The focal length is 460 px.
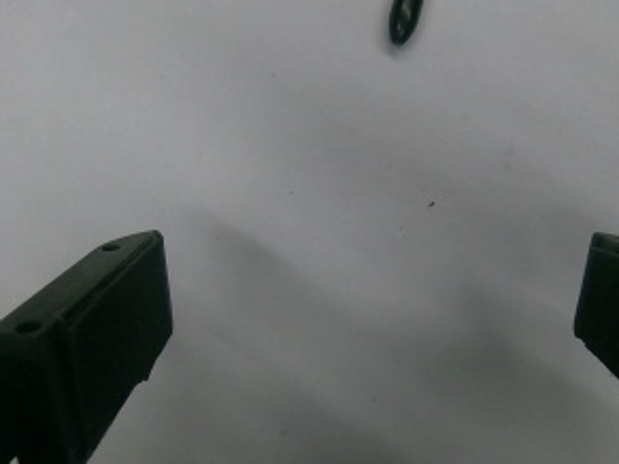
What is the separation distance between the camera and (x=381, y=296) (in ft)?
0.37

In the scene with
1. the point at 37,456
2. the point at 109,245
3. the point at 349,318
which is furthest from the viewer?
the point at 349,318

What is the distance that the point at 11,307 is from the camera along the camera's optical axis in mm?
116

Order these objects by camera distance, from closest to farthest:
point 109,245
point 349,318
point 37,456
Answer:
1. point 37,456
2. point 109,245
3. point 349,318

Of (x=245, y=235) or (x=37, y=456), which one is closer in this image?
(x=37, y=456)

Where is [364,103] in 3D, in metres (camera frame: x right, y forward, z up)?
(0.014, 0.116, 0.032)

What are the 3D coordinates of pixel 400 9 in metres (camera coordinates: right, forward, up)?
(0.023, 0.113, 0.054)

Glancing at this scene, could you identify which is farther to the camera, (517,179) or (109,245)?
(517,179)

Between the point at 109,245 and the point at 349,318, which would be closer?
the point at 109,245

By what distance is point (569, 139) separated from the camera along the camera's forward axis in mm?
114

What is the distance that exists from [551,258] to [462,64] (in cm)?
5.4

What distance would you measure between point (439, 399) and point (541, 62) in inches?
3.50

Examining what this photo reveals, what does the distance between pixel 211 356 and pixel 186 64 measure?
73 mm

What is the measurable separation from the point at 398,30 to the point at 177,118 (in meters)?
0.06

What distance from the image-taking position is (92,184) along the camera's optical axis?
4.59 inches

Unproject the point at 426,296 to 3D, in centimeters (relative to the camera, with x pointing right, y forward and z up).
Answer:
(2.9, 11.3, -1.6)

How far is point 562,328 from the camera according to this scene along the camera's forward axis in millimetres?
112

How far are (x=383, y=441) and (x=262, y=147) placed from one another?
0.08 meters

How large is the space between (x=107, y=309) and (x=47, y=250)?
0.06 meters

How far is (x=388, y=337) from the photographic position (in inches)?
4.46

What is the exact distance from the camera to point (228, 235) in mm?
116

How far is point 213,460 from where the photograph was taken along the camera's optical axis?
4.45 inches

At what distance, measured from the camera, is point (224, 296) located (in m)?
0.12
